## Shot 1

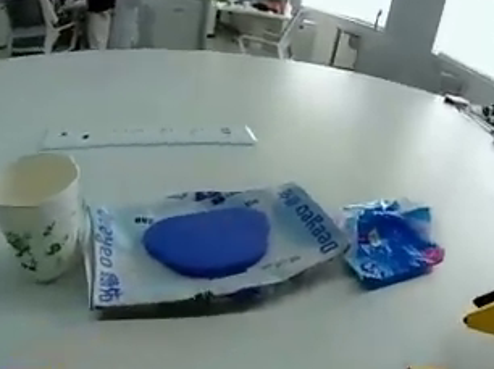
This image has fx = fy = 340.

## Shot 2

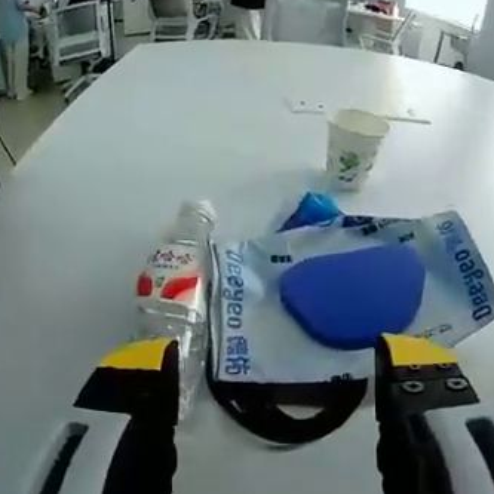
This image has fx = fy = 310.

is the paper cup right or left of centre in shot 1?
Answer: left
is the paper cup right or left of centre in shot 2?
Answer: right
